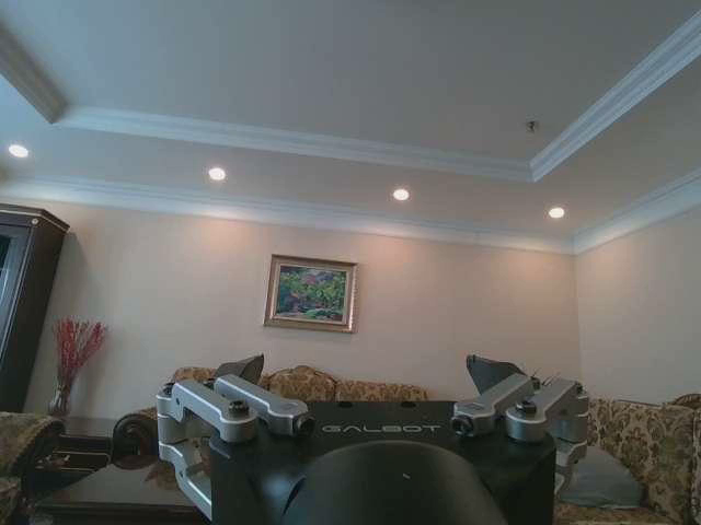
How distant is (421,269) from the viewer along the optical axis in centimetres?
403.7

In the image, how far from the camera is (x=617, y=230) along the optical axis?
12.243 ft

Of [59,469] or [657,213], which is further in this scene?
[657,213]

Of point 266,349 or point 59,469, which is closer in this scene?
point 59,469

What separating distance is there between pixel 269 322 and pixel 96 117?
2.015 m

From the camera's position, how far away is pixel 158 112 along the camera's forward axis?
9.527 feet

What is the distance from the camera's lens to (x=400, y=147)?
10.289 feet

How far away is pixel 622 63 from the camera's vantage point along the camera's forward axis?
218.2cm

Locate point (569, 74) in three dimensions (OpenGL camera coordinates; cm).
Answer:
(120.6, 102.8, -228.4)

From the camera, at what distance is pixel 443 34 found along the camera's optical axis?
2.071 m

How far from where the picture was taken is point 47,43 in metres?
2.323

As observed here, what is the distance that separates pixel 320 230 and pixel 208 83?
68.64 inches

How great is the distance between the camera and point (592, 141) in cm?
267.7

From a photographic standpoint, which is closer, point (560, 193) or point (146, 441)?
point (146, 441)

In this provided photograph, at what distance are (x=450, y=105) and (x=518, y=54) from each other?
52.0cm

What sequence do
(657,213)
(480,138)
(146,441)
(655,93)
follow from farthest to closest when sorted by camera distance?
(657,213)
(480,138)
(146,441)
(655,93)

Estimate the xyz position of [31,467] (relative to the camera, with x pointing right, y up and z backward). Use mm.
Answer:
(-1494, -966, -2023)

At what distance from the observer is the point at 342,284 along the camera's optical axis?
388.9 centimetres

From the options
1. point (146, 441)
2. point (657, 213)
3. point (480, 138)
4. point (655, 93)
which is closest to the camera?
point (655, 93)

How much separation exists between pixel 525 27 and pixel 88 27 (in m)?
2.189

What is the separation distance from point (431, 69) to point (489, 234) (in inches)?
88.50

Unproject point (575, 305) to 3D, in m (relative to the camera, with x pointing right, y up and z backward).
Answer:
(2.247, -0.393, -4.147)

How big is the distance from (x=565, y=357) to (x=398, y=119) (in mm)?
2779
